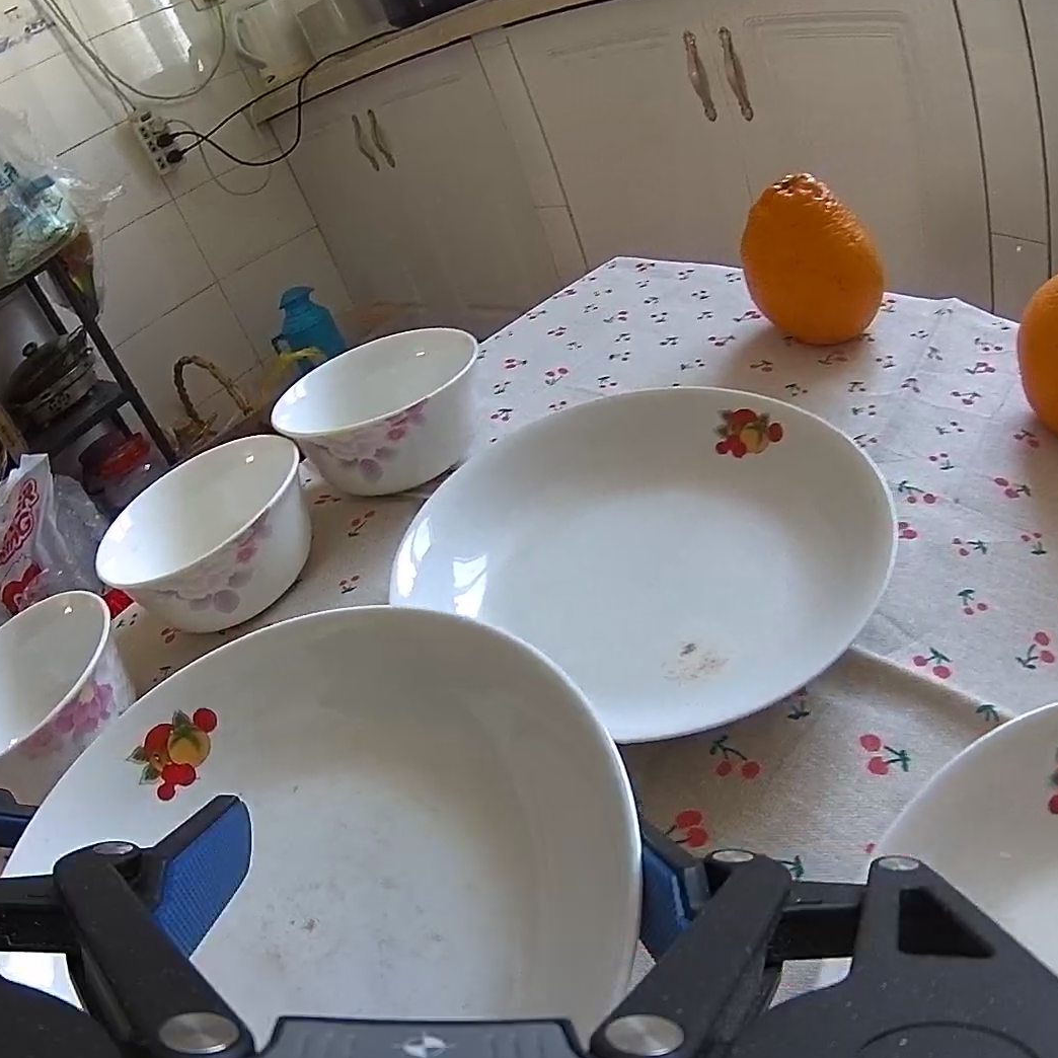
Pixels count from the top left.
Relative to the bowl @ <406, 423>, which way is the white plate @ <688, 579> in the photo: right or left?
right
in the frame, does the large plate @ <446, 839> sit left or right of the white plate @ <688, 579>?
left
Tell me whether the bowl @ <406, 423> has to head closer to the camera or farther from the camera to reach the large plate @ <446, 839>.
closer
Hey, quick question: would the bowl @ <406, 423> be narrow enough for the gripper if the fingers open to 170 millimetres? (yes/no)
Yes
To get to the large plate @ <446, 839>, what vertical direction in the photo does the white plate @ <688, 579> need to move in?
down
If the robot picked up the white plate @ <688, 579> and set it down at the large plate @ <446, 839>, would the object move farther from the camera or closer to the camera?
closer
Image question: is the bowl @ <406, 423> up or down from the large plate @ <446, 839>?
up
